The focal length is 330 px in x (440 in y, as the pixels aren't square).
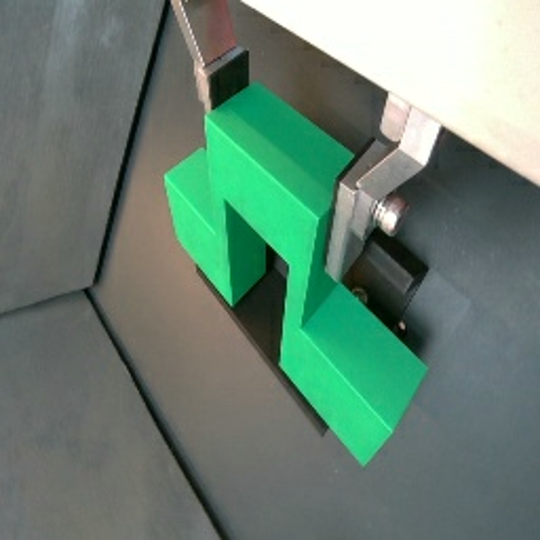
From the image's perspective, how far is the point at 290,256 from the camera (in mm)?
135

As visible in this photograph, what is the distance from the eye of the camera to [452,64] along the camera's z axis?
6.3 centimetres

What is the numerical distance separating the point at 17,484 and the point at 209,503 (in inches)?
7.10

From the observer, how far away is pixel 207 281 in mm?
230

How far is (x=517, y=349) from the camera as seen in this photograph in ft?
0.536

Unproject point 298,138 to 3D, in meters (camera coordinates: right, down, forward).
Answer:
(0.014, -0.040, 0.135)

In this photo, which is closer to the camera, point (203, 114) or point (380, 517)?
point (380, 517)

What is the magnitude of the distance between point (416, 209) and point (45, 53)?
0.318 metres

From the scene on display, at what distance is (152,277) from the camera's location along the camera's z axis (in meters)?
0.320

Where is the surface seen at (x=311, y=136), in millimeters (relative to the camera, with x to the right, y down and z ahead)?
(19, -41, 136)

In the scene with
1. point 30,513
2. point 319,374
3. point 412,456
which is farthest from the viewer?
point 30,513

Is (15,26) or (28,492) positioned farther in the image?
(28,492)

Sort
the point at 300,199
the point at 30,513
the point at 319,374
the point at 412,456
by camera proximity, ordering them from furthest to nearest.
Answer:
1. the point at 30,513
2. the point at 412,456
3. the point at 319,374
4. the point at 300,199

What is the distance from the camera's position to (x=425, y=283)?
0.608ft

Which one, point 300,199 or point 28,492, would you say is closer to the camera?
point 300,199

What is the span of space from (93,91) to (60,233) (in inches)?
4.72

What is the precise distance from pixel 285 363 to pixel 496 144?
13.8 centimetres

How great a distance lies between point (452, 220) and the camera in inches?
6.93

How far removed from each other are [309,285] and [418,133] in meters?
0.063

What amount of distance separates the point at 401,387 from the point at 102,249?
0.337 metres

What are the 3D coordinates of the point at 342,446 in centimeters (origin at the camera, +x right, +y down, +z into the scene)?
(5.3, 8.9, 21.9)

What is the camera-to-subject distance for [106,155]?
0.319 m

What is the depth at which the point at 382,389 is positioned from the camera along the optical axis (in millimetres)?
143
